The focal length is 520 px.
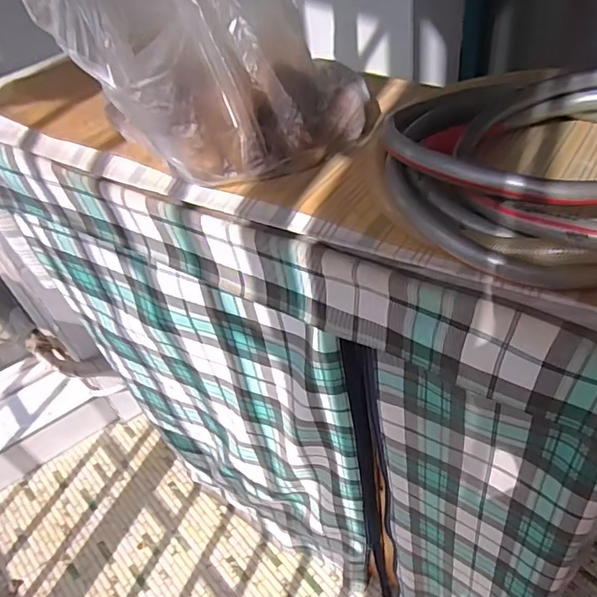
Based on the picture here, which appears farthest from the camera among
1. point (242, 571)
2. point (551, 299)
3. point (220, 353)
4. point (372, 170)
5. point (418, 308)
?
point (242, 571)

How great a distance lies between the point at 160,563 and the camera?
130.8cm

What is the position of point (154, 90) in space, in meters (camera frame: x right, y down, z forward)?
(-0.118, -0.173, 0.528)

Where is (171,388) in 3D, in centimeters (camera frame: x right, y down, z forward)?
(-23.0, 18.3, 102.3)

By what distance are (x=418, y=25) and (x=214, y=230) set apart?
0.52 meters

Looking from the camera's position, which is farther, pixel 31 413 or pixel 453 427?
pixel 31 413

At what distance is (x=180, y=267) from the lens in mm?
683

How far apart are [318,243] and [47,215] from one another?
0.48m

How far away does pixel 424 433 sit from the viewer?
2.025 ft

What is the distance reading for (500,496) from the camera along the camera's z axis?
1.908 ft

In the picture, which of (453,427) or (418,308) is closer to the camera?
(418,308)

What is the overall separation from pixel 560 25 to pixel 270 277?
108.0 centimetres

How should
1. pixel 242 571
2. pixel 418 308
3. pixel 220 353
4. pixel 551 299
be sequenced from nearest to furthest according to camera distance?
1. pixel 551 299
2. pixel 418 308
3. pixel 220 353
4. pixel 242 571

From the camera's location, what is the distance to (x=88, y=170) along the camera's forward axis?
678 mm

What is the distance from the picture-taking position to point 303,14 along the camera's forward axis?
104.7 centimetres

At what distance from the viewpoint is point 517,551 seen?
61.3cm

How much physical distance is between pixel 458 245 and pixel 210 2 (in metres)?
0.34

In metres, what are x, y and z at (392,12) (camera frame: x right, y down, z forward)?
(0.158, -0.425, 0.883)

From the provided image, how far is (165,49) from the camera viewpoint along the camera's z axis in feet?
1.73

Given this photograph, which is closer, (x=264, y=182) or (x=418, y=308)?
(x=418, y=308)

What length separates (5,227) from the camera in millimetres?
953

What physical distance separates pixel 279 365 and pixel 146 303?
9.04 inches

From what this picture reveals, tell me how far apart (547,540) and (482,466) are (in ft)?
0.40
